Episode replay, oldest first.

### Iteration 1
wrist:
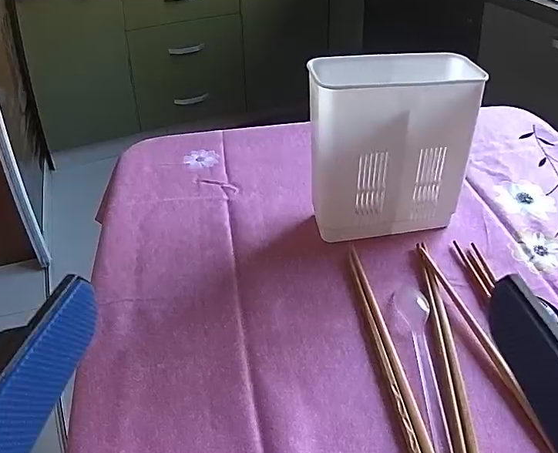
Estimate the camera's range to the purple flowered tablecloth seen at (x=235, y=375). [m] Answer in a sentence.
The depth is 0.331 metres.

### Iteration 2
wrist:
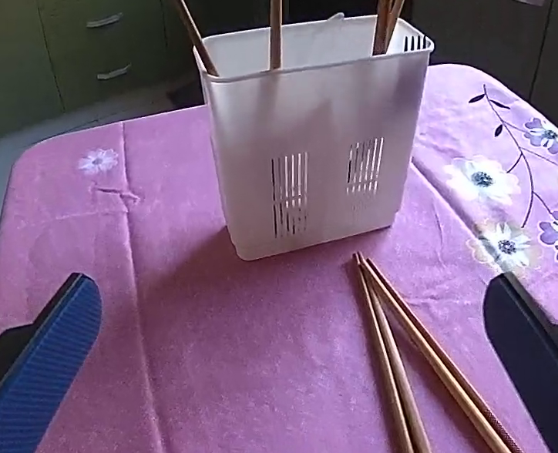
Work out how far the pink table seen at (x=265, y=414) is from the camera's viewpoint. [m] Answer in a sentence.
Its depth is about 0.273 metres.
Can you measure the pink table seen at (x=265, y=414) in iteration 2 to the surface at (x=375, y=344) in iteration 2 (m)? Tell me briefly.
About 0.085 metres.

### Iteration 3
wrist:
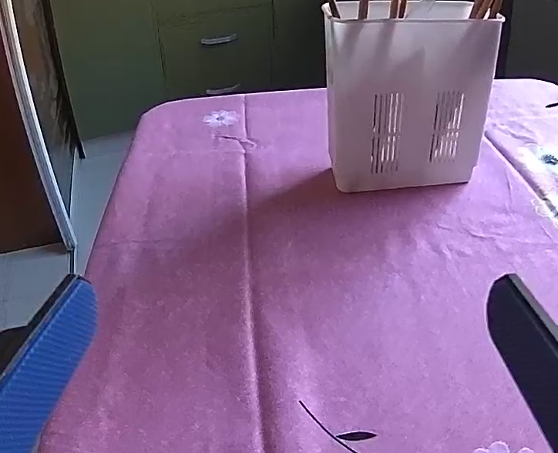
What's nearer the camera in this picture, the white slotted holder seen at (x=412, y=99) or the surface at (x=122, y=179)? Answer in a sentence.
The white slotted holder seen at (x=412, y=99) sits closer.
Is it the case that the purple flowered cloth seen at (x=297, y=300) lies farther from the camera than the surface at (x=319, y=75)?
No.
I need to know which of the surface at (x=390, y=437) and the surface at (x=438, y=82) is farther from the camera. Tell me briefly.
The surface at (x=438, y=82), by depth.
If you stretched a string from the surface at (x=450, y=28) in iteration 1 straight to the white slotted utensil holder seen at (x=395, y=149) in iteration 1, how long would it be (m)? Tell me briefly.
Around 1.097 metres.
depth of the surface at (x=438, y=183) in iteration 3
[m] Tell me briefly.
Around 0.416 metres.
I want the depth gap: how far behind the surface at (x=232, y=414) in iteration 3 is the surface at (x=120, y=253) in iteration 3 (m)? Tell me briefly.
Around 0.111 metres, I think.
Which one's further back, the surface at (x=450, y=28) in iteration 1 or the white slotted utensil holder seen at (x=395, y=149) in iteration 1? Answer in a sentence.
The surface at (x=450, y=28) in iteration 1 is the more distant one.
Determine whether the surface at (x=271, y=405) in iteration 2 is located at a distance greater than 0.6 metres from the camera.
No.
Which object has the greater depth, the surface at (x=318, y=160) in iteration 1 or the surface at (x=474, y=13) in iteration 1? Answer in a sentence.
The farther one is the surface at (x=474, y=13) in iteration 1.
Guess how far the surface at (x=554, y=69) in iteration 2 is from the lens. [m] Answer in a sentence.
The camera is 0.840 metres from the surface at (x=554, y=69) in iteration 2.
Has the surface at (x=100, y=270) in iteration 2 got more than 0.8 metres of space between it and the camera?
No.
